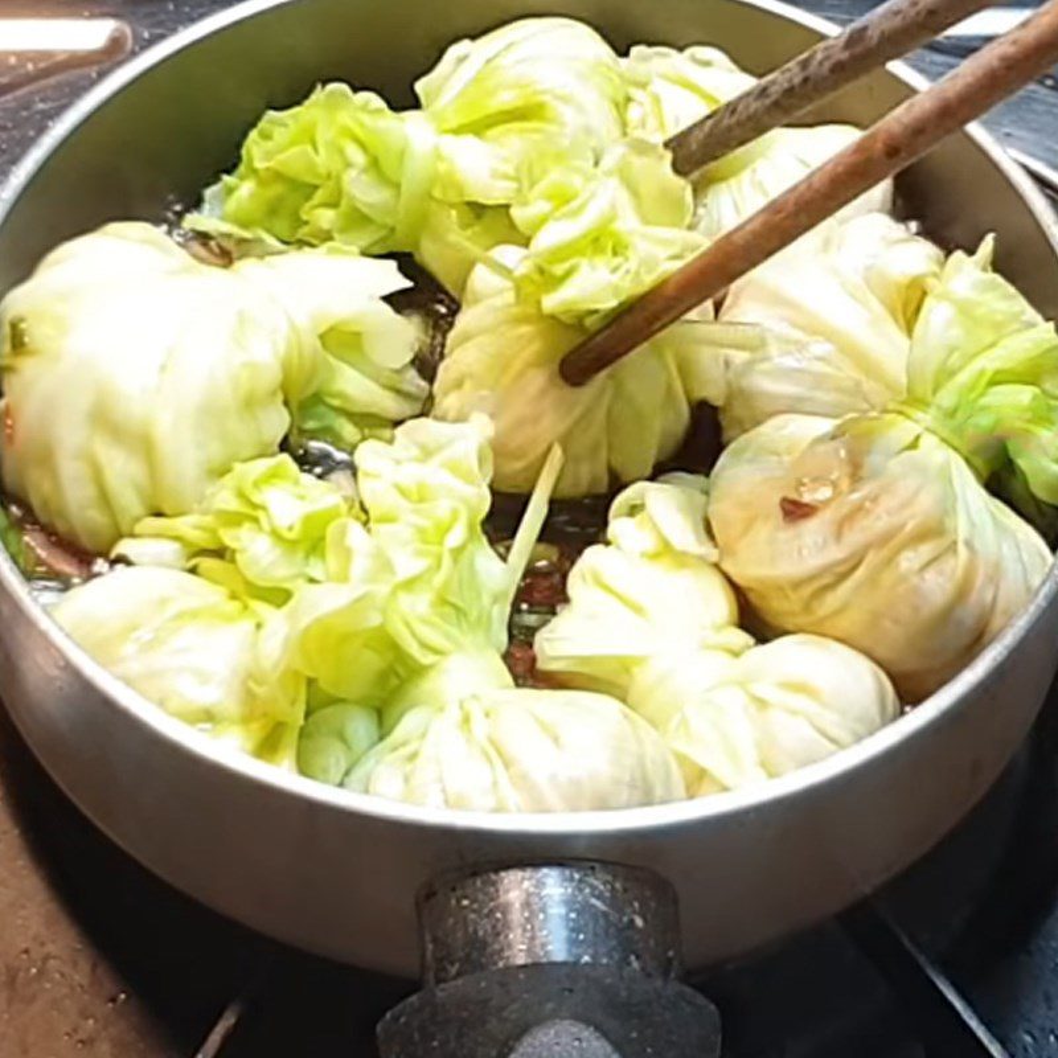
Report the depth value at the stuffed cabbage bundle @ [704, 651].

0.691m

